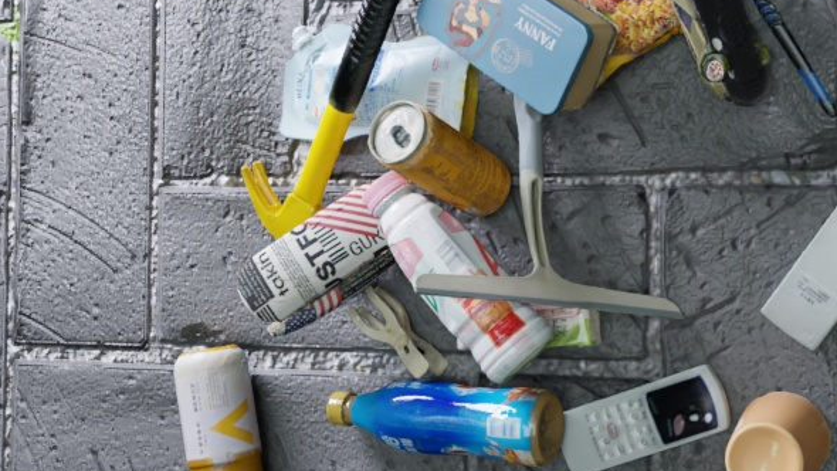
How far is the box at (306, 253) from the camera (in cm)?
115.3
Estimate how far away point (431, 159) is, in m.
1.079
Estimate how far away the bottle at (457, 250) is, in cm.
109.2
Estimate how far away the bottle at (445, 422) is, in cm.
114.0
